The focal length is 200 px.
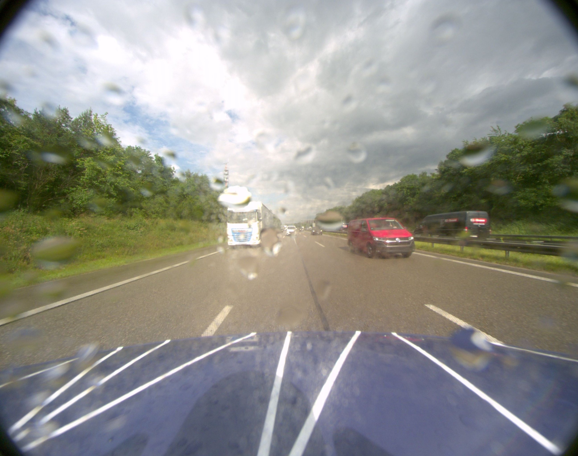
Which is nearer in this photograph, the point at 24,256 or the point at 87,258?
the point at 24,256

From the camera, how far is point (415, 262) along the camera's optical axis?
8964 millimetres

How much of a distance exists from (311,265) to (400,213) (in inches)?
2756

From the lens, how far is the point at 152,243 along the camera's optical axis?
17.5 m

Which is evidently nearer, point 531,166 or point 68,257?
point 68,257

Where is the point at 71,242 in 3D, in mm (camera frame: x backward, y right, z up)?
(-11429, -12293, -703)

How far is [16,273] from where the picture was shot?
27.5 ft

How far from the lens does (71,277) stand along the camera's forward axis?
7968 millimetres

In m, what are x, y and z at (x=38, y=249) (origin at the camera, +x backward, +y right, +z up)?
(-9.86, -12.22, -0.93)

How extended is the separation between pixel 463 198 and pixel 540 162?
13.3 metres

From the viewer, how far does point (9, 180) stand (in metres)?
12.5

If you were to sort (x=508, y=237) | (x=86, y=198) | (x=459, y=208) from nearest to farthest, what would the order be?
(x=508, y=237) < (x=86, y=198) < (x=459, y=208)

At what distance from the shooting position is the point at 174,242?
20024mm

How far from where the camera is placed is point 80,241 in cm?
1178

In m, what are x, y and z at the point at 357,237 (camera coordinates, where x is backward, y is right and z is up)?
(-11.15, 3.70, -0.37)

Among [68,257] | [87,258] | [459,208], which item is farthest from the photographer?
[459,208]

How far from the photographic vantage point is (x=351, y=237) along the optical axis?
1222 cm

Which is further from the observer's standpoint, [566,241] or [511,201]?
[511,201]

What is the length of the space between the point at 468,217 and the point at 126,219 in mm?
30096

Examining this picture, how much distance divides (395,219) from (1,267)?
76501 millimetres

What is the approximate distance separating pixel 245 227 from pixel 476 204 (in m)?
44.5

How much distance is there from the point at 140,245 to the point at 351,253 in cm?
1564

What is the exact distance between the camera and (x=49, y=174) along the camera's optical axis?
48.5ft
